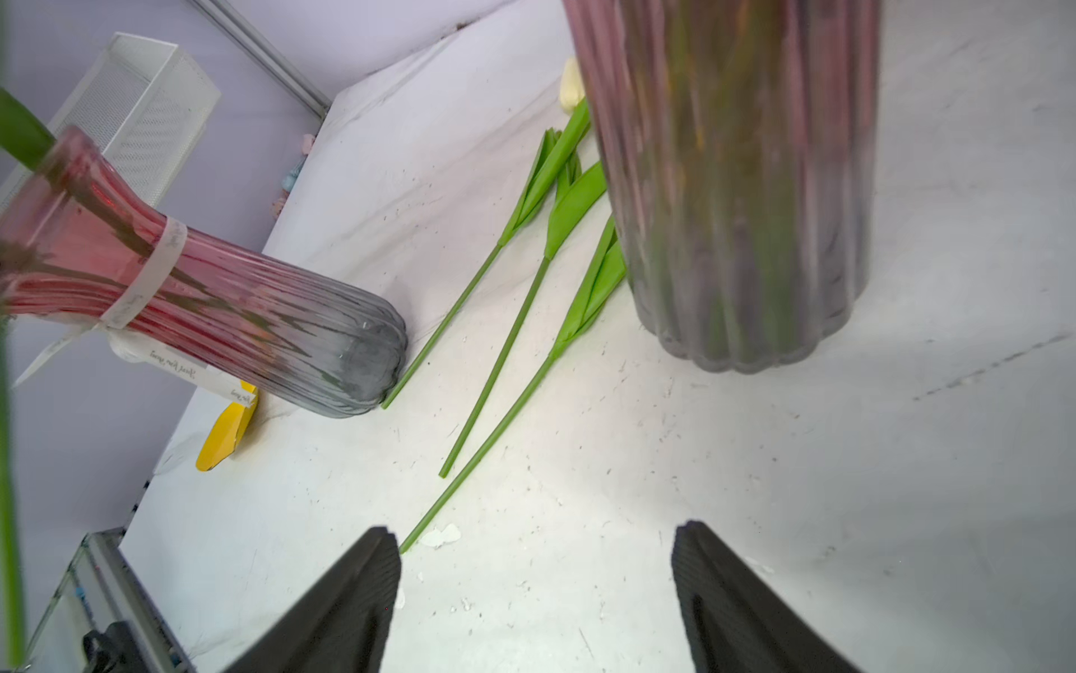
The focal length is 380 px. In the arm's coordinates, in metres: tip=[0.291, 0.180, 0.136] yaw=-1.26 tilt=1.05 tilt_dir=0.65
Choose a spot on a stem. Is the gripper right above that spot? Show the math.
Stem: pixel (547, 260)
Going straight down, the gripper lands at: (653, 547)
Error right in the image ≈ -0.051 m
Error up in the image ≈ 0.177 m
Image right, in the arm's axes = (cos(yaw), sin(yaw)) = (cos(-1.26), sin(-1.26)) = (0.306, -0.952)
Image up, in the arm's axes = (-sin(yaw), cos(yaw)) = (0.952, 0.306)
Move = error right · image right + error up · image up = -0.051 · (0.306, -0.952) + 0.177 · (0.952, 0.306) = (0.153, 0.103) m
Goal = tip + move = (0.291, 0.180) + (0.153, 0.103) = (0.444, 0.283) m
Distance to move = √(0.153² + 0.103²) = 0.184 m
Lined up (within 0.02 m)? 0.184 ≥ 0.02, so no
